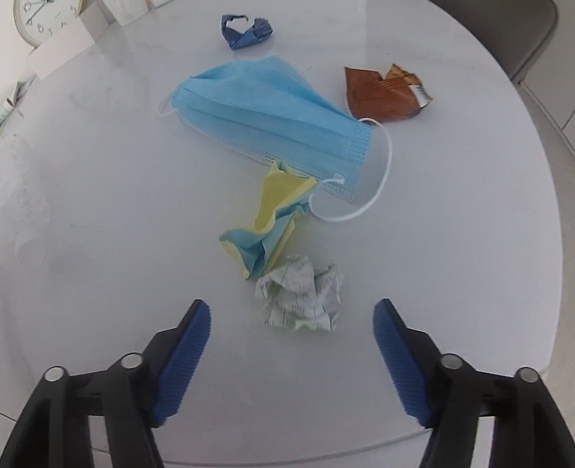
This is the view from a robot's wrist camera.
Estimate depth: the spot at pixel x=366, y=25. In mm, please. ~257 mm
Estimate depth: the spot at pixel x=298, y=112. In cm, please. ~15.5 cm
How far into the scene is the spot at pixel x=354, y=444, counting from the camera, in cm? ~11.8 cm
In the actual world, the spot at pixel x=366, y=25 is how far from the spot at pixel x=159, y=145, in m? ~0.258 m
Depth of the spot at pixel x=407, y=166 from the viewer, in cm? ~17.6 cm
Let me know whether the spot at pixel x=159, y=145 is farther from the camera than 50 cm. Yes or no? no
